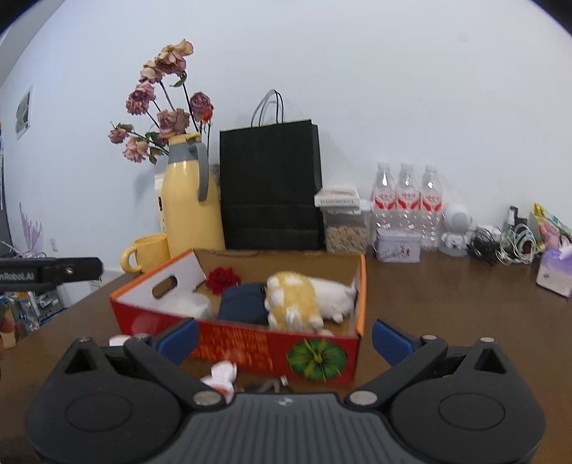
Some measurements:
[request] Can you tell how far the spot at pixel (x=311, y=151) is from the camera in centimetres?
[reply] approximately 56.7 centimeters
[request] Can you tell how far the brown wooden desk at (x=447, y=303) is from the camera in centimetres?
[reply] approximately 38.6 centimeters
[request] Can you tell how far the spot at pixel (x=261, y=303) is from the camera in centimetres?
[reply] approximately 36.1 centimeters
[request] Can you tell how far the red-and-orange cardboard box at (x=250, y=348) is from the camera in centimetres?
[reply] approximately 25.9 centimeters
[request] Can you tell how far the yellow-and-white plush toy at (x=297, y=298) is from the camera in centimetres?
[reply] approximately 29.2 centimeters
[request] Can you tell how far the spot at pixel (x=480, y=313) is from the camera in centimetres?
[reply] approximately 34.2 centimeters
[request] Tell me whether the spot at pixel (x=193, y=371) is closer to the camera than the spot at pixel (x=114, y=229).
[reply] yes
